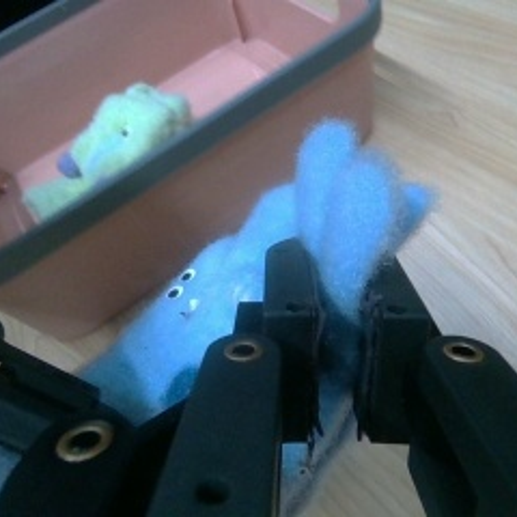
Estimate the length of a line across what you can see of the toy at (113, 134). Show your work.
Real span ≈ 11.0 cm
Opposite edges: (24, 198), (169, 95)
Apparent span = √((169 - 24)² + (198 - 95)²) = 178 px
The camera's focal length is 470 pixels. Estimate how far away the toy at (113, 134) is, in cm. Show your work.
Distance from the camera = focal length · real span / apparent span = 470 · 11.0 / 178 = 29.0 cm
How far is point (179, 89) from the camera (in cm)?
37.4
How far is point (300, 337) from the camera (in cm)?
7.7
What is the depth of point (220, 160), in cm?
23.5
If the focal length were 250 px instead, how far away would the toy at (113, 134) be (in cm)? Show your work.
Distance from the camera = focal length · real span / apparent span = 250 · 11.0 / 178 = 15.4 cm
